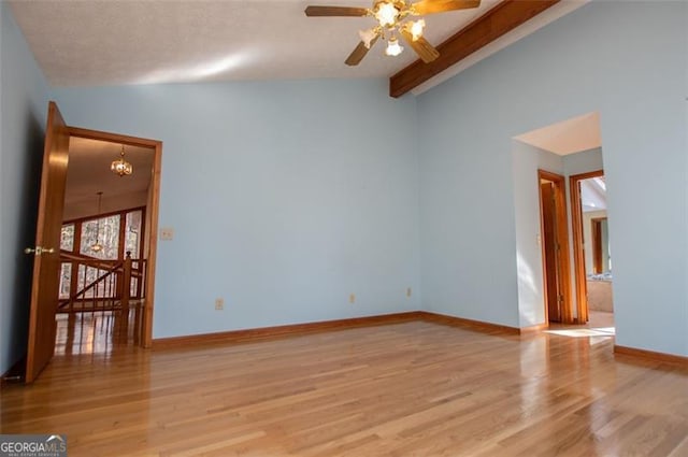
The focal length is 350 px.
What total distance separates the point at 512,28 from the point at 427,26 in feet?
2.69

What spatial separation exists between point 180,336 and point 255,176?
180 cm

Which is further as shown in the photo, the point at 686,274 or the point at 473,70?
the point at 473,70

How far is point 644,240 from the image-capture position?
299cm

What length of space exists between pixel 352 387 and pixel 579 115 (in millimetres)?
3362

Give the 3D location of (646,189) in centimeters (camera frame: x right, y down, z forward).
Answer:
(257, -33, 300)

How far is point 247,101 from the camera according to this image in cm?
396

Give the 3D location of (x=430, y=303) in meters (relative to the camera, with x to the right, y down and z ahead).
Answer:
(1.22, 1.06, 4.96)

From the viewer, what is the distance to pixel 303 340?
11.9 feet

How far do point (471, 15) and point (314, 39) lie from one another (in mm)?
1624

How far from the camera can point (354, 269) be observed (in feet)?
14.9

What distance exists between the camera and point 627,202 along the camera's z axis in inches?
122

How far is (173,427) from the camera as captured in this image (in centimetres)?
176

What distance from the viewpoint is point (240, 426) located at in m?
1.78

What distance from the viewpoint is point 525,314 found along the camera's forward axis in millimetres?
3994

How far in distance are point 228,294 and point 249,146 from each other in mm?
1620

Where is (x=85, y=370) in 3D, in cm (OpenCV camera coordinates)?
(-195, 107, 266)

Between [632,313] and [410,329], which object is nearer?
[632,313]

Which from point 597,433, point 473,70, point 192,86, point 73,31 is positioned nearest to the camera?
point 597,433

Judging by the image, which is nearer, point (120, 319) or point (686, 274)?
point (686, 274)

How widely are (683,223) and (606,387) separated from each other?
1520mm

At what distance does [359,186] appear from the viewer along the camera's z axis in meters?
4.70

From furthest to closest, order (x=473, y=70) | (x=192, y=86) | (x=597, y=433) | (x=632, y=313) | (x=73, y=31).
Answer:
1. (x=473, y=70)
2. (x=192, y=86)
3. (x=632, y=313)
4. (x=73, y=31)
5. (x=597, y=433)
